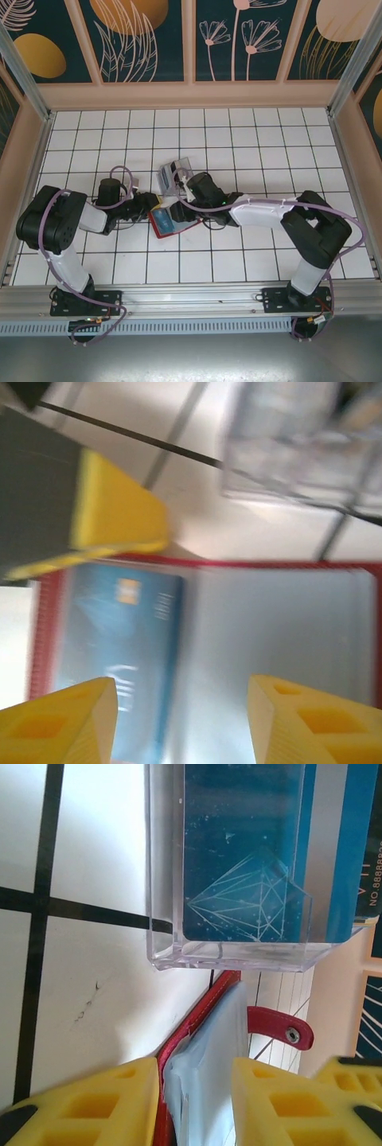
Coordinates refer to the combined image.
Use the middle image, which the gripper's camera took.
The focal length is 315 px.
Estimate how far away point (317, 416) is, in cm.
9.0
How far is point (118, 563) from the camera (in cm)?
15.0
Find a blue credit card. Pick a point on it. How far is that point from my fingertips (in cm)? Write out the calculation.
Where the fingertips would meet: pixel (181, 692), depth ~ 9.3 cm
Blue credit card: pixel (118, 656), depth ~ 14.8 cm
Forward = object depth - fingertip depth = 14.8 - 9.3 = 5.5 cm
Right of the fingertips ~ -2.9 cm
Down from the fingertips ~ 0.3 cm
Straight-line distance = sqrt(forward**2 + right**2 + down**2) = sqrt(5.5**2 + (-2.9)**2 + 0.3**2) = 6.2 cm
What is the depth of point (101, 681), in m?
0.09
